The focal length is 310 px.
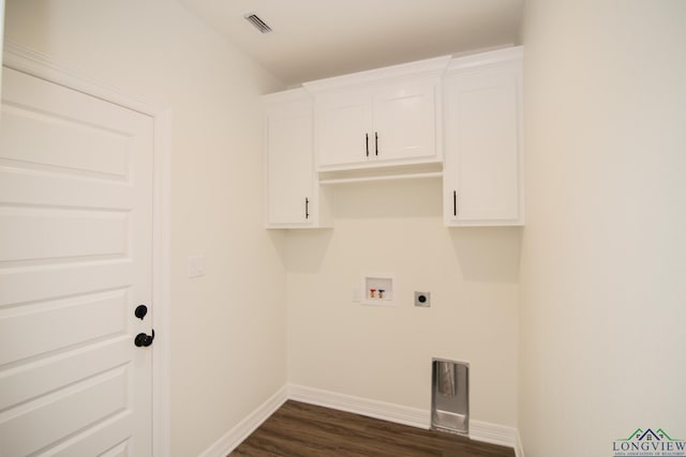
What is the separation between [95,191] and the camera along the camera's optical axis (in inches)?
56.3

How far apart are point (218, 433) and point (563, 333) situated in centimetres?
220

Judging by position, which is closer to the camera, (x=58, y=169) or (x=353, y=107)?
(x=58, y=169)

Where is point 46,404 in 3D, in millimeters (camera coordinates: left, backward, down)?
(1222, -1259, 725)

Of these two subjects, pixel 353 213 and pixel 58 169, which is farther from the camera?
pixel 353 213

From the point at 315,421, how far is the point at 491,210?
2.15 metres

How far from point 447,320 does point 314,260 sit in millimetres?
1239

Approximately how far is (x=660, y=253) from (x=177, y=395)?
224 centimetres

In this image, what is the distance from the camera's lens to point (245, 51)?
2379 mm

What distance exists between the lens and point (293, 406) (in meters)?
2.74

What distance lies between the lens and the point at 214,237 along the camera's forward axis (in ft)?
6.92

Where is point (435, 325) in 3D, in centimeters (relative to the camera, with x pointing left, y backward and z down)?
(-74, -245, 78)

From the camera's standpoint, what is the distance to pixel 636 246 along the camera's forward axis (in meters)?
0.70

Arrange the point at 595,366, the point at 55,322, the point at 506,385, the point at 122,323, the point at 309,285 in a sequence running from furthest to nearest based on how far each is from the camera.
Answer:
the point at 309,285
the point at 506,385
the point at 122,323
the point at 55,322
the point at 595,366

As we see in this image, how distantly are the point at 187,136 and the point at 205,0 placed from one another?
2.63 feet

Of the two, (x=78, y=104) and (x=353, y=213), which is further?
(x=353, y=213)

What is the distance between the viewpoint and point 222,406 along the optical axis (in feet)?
7.06

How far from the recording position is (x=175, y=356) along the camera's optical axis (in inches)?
70.9

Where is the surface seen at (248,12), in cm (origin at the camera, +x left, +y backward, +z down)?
(59, -191, -136)

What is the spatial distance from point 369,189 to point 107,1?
1.95 m

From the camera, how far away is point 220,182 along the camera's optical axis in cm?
216

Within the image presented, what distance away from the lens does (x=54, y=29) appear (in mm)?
1274

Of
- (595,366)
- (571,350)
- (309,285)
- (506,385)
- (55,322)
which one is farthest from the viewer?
(309,285)
